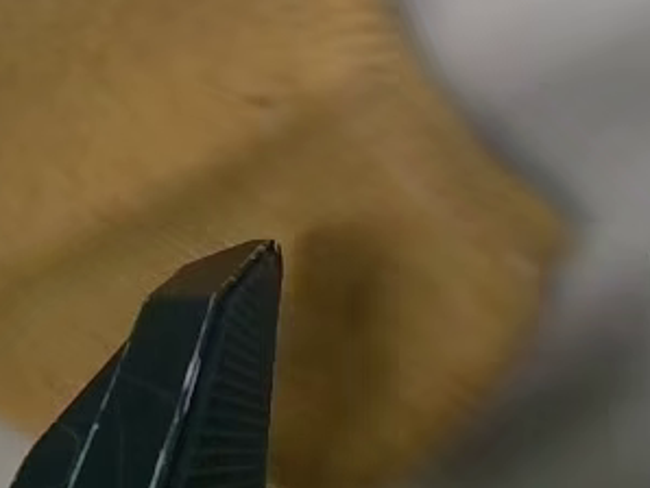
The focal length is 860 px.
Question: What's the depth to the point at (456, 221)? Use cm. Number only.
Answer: 11.3

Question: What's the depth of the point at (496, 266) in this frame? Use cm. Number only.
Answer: 11.1

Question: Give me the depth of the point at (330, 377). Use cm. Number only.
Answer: 10.9

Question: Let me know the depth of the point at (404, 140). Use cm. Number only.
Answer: 12.0

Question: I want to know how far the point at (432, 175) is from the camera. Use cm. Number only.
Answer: 11.7

